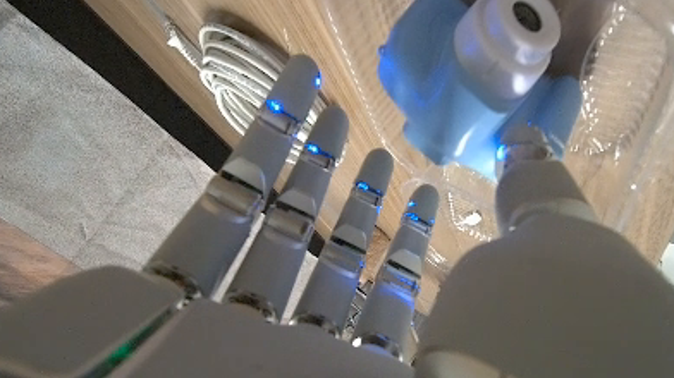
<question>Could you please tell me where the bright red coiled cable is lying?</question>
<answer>The coiled cable is white, not red; it's on the wood-grain surface, beyond the fingertips.</answer>
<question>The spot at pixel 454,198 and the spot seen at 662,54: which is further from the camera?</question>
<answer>The spot at pixel 454,198</answer>
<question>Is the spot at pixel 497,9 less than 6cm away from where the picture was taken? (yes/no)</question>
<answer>No</answer>
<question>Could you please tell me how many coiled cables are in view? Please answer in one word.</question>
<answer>One</answer>
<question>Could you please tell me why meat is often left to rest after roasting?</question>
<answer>Resting helps the meat keep more of its juices when it is sliced.</answer>
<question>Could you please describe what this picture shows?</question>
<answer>A grey robotic hand with glowing blue lights reaches over a wood-grain surface holding a coiled white cable, clear plastic packaging and a blue object with a white top.</answer>
